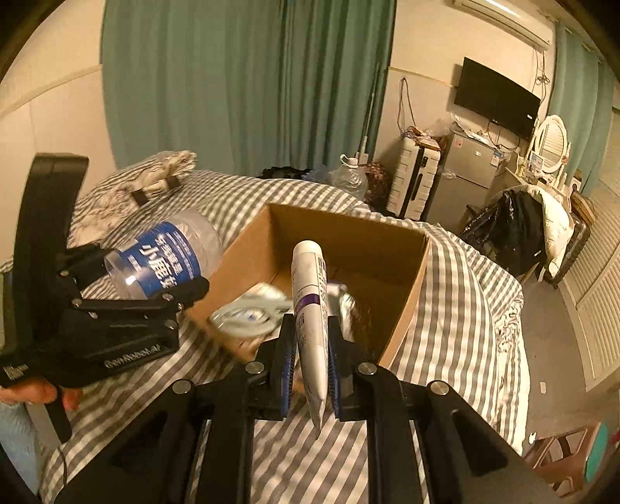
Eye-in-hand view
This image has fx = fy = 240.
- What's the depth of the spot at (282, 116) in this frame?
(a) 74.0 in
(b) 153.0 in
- a
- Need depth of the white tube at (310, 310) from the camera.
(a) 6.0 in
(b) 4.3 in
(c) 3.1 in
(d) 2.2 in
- b
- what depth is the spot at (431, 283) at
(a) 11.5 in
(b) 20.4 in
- a
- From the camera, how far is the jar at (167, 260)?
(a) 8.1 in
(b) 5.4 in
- b
